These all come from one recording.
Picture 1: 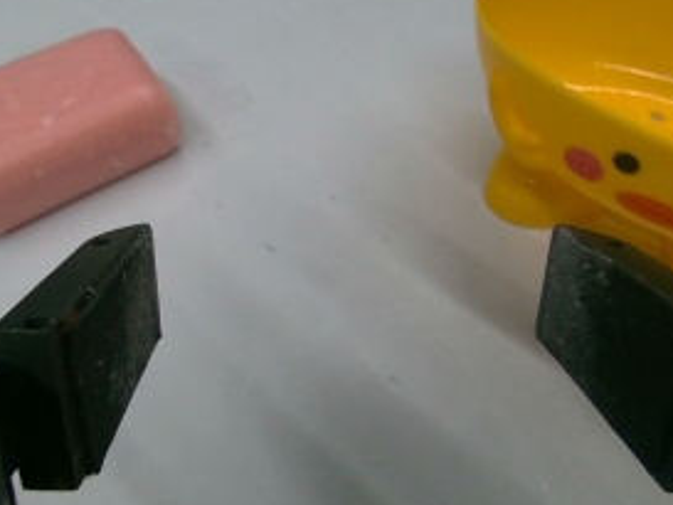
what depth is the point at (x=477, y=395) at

0.138 meters

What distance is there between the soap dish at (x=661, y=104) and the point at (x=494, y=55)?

0.065 meters

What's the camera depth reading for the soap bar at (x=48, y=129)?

0.158 meters

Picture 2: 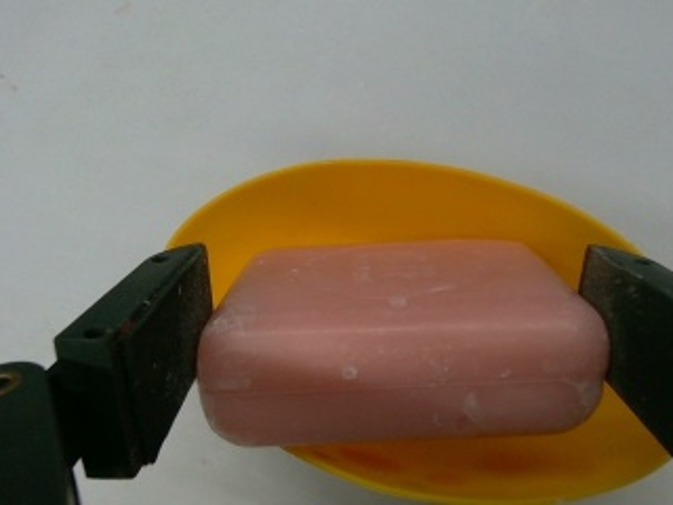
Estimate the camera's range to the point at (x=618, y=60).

0.184 meters

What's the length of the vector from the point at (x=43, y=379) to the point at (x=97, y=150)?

0.180 meters

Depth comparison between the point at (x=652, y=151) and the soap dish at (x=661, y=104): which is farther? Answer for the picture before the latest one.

the soap dish at (x=661, y=104)

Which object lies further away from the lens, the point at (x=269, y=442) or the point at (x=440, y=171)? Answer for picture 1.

the point at (x=440, y=171)

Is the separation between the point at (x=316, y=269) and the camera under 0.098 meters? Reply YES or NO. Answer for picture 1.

NO

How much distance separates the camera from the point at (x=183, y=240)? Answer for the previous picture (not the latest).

0.168 meters

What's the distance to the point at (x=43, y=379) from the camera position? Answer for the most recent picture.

0.063 meters

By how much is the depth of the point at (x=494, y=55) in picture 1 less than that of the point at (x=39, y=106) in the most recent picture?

0.104 meters

